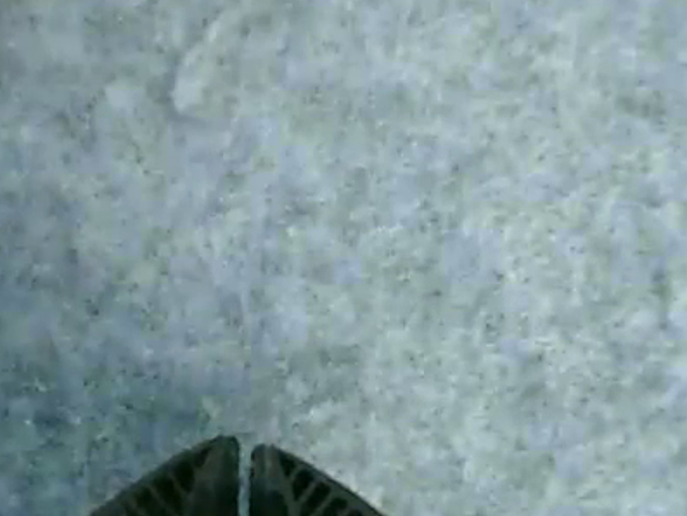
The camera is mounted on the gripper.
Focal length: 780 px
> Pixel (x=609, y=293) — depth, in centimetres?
14.0 centimetres.
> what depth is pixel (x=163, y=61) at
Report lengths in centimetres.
15.0 centimetres.
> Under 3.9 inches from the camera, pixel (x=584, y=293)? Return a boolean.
False
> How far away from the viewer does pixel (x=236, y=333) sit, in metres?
0.138 metres.
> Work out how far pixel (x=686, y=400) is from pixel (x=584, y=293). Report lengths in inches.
1.0 inches.
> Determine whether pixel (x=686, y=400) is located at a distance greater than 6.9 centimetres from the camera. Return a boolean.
True
